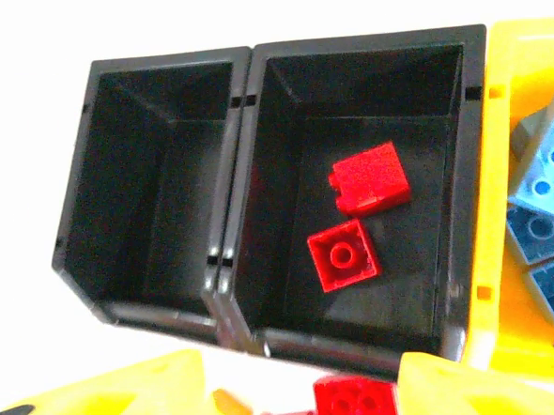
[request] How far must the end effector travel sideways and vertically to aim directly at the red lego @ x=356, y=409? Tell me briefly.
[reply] Correction is 0.032m right and 0.114m down.
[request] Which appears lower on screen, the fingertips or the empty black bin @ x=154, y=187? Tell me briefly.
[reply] In the camera image, the fingertips appear lower than the empty black bin @ x=154, y=187.
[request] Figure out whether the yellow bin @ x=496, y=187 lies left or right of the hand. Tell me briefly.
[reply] Easy: right.
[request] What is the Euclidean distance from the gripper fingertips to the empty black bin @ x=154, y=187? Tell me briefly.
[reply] The empty black bin @ x=154, y=187 is 0.248m away.
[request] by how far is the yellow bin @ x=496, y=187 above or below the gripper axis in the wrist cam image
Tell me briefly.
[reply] Roughly 0.022m up.
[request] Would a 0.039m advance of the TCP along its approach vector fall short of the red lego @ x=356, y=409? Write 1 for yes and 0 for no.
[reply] 1
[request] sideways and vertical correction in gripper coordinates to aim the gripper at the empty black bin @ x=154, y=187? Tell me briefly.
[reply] It's 0.121m left and 0.023m down in the gripper's frame.
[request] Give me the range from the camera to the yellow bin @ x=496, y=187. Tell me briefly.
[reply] Around 0.157m.
